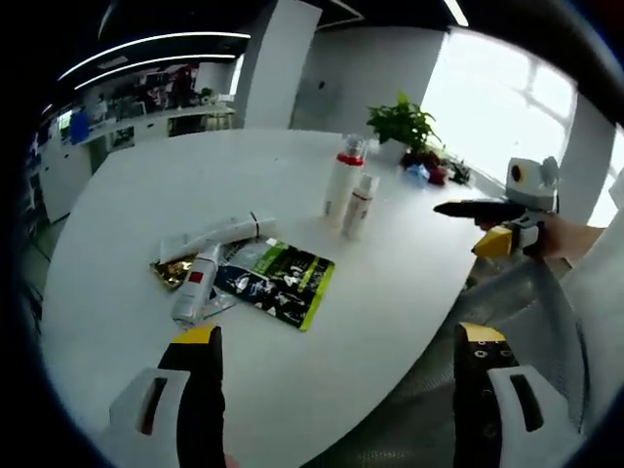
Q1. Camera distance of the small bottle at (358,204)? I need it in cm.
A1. Roughly 31.7 cm.

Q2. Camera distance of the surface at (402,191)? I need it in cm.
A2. Roughly 65.0 cm.

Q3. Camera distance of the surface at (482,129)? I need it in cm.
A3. Roughly 148.7 cm.

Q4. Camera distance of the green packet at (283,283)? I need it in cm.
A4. Roughly 24.5 cm.

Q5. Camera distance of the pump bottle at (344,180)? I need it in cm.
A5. Roughly 33.0 cm.

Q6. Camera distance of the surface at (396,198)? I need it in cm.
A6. Roughly 58.1 cm.

